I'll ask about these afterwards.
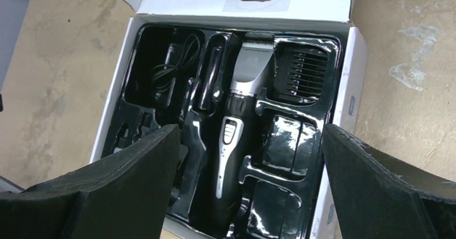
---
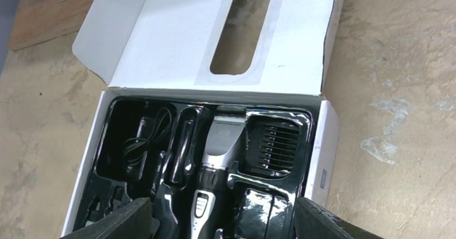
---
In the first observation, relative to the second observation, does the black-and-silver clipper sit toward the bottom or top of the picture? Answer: top
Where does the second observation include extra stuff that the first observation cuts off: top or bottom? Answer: top
